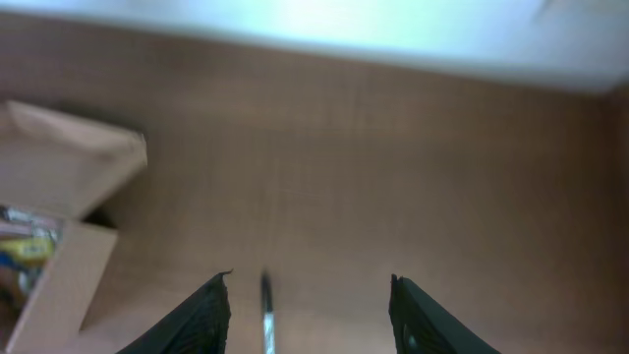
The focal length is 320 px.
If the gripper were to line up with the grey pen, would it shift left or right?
Left.
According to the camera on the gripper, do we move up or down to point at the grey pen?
Down.
